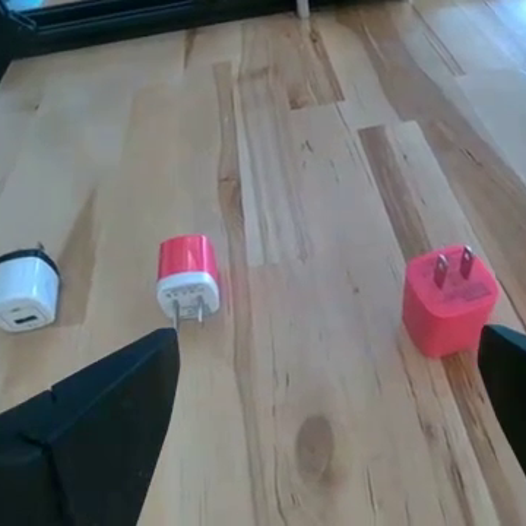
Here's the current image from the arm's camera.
end effector approach distance the white adapter located at column 24, row 287 (metres)	0.131
the red adapter located at column 186, row 275 distance along gripper axis (metres)	0.123
the pink adapter located at column 449, row 298 lateral side relative to the gripper	right
sideways alignment to the red adapter located at column 186, row 275 (metres; use signs: + is right)	-0.065
forward reach from the jaw tips to the pink adapter located at column 449, row 298 (metres)	0.088
the white adapter located at column 24, row 287 L/R of the jaws	left
